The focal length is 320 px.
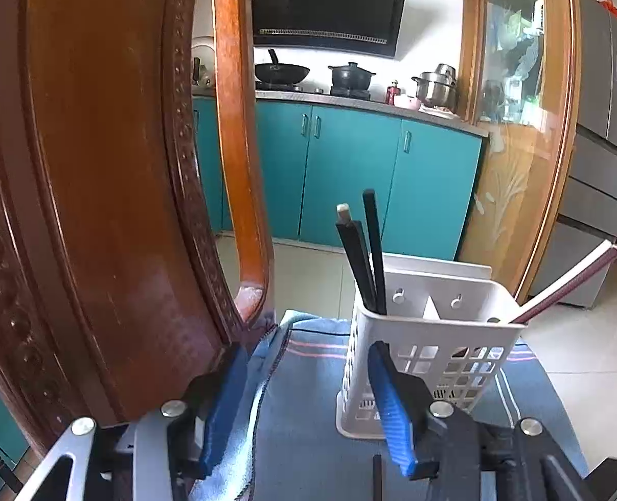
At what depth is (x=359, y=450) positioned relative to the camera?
24.6 cm

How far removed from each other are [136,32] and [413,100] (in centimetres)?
153.5

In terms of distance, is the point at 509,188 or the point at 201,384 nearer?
the point at 201,384

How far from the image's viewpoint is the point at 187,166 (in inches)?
6.96

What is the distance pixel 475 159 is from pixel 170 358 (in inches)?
60.92

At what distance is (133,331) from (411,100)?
1584 mm

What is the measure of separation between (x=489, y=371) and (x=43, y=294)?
0.965 feet

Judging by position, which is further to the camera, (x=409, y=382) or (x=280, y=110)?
(x=280, y=110)

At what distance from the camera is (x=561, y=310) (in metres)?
1.33

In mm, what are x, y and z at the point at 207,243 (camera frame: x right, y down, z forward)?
(-67, -5, 202)

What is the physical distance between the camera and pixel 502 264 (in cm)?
106.3

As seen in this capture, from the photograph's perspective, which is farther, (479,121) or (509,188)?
(479,121)

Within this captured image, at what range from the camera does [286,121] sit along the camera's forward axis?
1.38 m

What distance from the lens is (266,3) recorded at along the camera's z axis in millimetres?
1360

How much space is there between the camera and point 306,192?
59.41 inches

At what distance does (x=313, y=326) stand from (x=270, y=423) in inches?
5.95

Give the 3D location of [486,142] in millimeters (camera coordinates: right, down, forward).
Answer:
(875, -545, 1306)

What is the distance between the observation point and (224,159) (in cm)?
26.9

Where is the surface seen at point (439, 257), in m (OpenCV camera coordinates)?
(0.693, 0.030, 1.558)

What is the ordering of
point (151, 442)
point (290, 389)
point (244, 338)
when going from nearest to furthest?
point (151, 442) < point (244, 338) < point (290, 389)

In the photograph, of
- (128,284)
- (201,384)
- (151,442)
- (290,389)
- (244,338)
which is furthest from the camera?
(290,389)

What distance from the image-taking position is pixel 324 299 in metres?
1.24

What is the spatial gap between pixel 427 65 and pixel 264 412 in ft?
6.50
